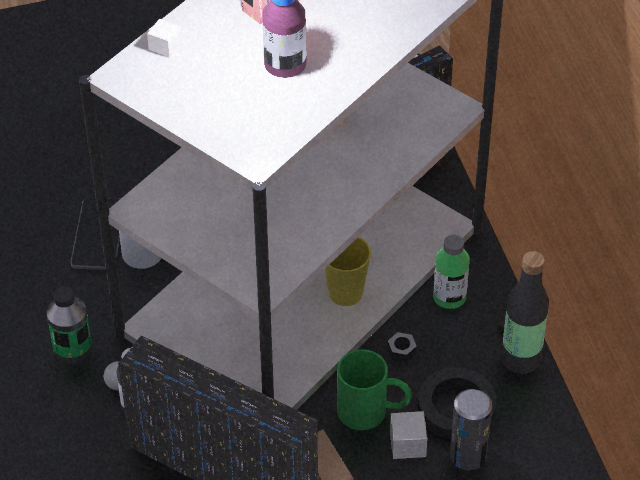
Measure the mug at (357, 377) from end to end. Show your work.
True size ≈ 10.9 cm
Opposite edges: (343, 357), (383, 416)
Apparent size = √((383 - 343)² + (416 - 357)²) = 71 px
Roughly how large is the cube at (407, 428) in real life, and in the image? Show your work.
True size ≈ 6.5 cm
Opposite edges: (407, 412), (409, 457)
Apparent size = √((409 - 407)² + (457 - 412)²) = 45 px
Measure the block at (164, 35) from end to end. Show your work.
True size ≈ 4.1 cm
Opposite edges: (159, 52), (169, 23)
Apparent size = √((169 - 159)² + (52 - 23)²) = 31 px
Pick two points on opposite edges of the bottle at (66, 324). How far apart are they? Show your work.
True size ≈ 5.7 cm
Opposite edges: (49, 328), (87, 321)
Apparent size = √((87 - 49)² + (328 - 321)²) = 39 px
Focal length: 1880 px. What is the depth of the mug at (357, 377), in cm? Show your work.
Distance from the camera = focal length · true size / apparent size = 1880 · 10.9 / 71 = 288.6 cm
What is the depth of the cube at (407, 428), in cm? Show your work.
Distance from the camera = focal length · true size / apparent size = 1880 · 6.5 / 45 = 271.6 cm
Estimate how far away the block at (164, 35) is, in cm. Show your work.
Distance from the camera = focal length · true size / apparent size = 1880 · 4.1 / 31 = 248.6 cm
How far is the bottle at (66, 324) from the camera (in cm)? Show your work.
Distance from the camera = focal length · true size / apparent size = 1880 · 5.7 / 39 = 274.8 cm
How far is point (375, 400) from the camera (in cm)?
269.6
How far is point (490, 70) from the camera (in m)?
2.712
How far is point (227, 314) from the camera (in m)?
2.863
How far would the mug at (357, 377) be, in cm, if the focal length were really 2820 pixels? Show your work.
Distance from the camera = focal length · true size / apparent size = 2820 · 10.9 / 71 = 432.9 cm
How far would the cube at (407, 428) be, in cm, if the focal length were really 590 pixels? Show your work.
Distance from the camera = focal length · true size / apparent size = 590 · 6.5 / 45 = 85.2 cm
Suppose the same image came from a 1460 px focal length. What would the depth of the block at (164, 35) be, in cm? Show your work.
Distance from the camera = focal length · true size / apparent size = 1460 · 4.1 / 31 = 193.1 cm
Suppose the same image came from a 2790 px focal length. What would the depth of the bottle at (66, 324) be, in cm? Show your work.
Distance from the camera = focal length · true size / apparent size = 2790 · 5.7 / 39 = 407.8 cm
